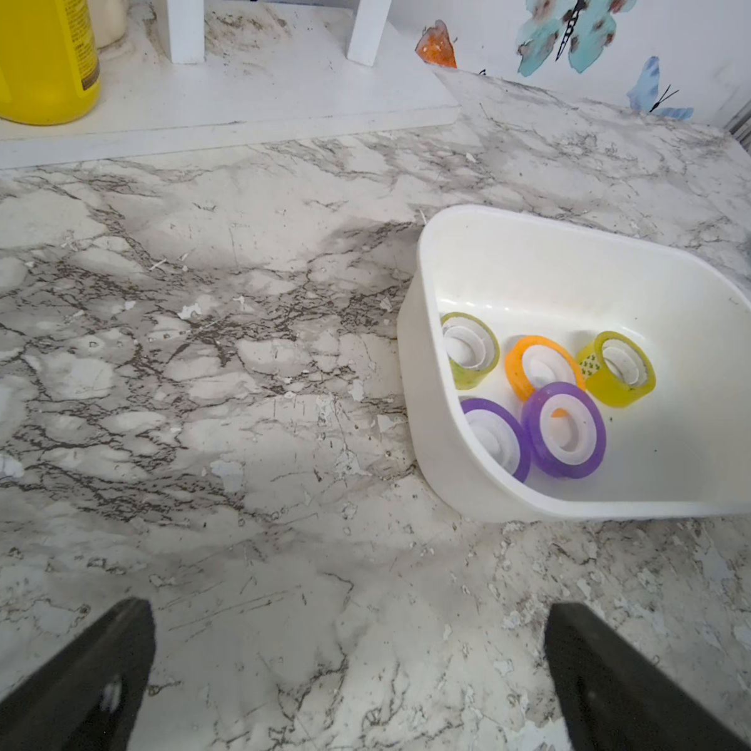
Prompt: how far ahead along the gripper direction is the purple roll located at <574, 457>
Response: 13.9 centimeters more.

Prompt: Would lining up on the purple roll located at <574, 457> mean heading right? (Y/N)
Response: Y

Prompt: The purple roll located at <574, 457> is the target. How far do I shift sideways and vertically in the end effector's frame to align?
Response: In gripper coordinates, pointing the fingers straight at the purple roll located at <574, 457> calls for a shift of 13.2 centimeters to the right and 6.0 centimeters down.

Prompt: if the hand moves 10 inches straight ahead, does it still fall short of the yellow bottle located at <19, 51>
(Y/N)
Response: N

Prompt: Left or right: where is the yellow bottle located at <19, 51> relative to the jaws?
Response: Confirmed: left.

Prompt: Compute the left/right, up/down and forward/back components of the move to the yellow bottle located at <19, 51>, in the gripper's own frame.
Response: You'd move 15.9 centimeters to the left, 13.0 centimeters up and 18.7 centimeters forward.

